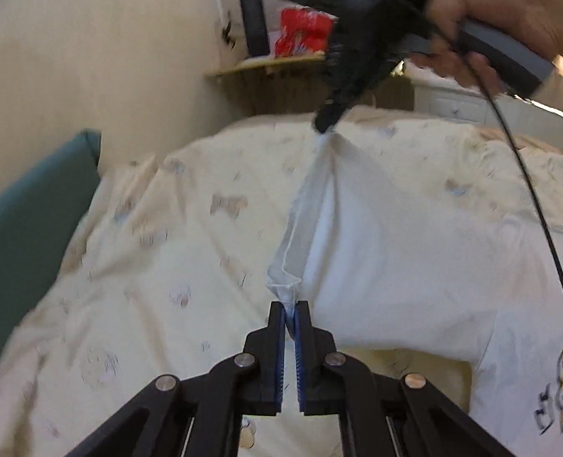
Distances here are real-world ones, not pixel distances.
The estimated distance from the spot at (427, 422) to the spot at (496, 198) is 18 inches.
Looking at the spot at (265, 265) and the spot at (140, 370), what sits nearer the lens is the spot at (140, 370).
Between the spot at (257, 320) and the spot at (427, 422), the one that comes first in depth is the spot at (427, 422).
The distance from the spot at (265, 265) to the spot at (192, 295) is 4 inches.
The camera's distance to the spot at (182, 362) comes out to 8 inches.
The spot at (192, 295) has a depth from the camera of 10 inches.
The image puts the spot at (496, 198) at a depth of 13 inches.
